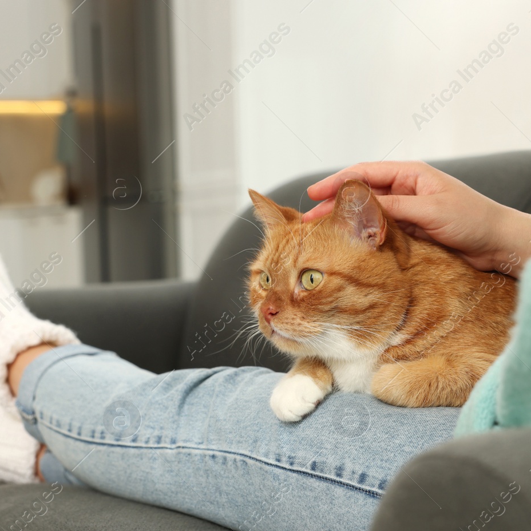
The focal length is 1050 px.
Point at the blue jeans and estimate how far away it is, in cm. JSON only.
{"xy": [226, 451], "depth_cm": 88.9}
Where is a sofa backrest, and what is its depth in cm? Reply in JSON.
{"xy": [487, 175], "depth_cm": 118.6}
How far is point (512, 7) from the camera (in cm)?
155.7
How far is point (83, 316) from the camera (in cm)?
143.0
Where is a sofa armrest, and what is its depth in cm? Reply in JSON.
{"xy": [87, 311], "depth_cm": 143.5}
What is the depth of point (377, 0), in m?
1.900
